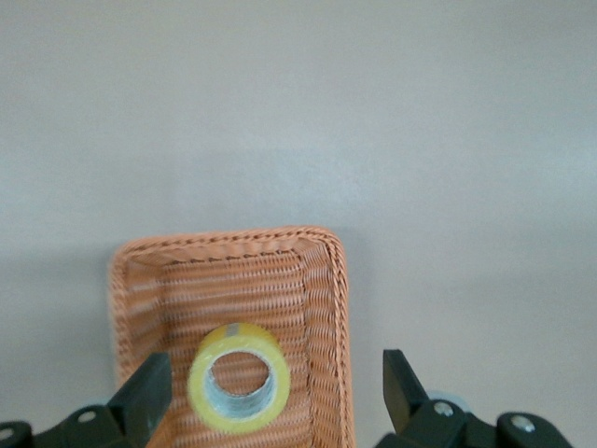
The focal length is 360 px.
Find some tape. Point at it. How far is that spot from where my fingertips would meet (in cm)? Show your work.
Where the fingertips would meet: pixel (276, 357), depth: about 16.4 cm
Tape: pixel (229, 413), depth: about 40.4 cm
Forward = object depth - fingertip depth = 40.4 - 16.4 = 24.0 cm
Right of the fingertips: about -7.0 cm
Down from the fingertips: about 15.2 cm
Total distance = sqrt(forward^2 + right^2 + down^2) = sqrt(24.0^2 + (-7.0)^2 + 15.2^2) = 29.3 cm
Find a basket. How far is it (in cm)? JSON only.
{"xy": [179, 287], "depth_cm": 42.6}
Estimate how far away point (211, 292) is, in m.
0.433
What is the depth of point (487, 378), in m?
0.497
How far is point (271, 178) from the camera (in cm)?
44.2
